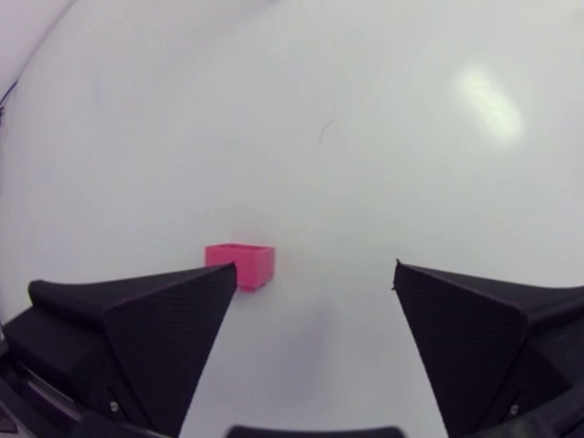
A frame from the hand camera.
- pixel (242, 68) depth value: 181 millimeters
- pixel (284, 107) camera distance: 173 millimeters
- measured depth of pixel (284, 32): 176 millimeters
